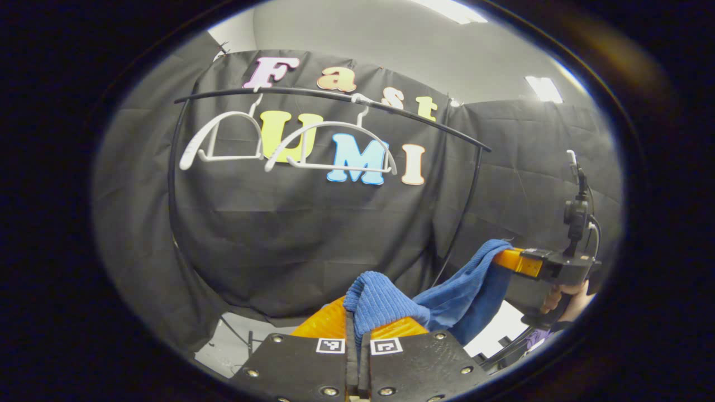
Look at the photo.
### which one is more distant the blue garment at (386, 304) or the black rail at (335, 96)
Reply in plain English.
The black rail.

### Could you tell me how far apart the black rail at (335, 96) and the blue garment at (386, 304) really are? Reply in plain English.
The distance is about 17.3 inches.

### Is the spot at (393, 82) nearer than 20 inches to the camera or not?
No.

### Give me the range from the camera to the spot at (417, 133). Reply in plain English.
The camera is 45.8 inches from the spot at (417, 133).

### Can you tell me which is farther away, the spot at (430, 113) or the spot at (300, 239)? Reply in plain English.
The spot at (430, 113) sits farther back.

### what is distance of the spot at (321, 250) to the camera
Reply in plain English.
I'd estimate 40.2 inches.

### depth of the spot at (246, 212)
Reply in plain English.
31.7 inches from the camera.

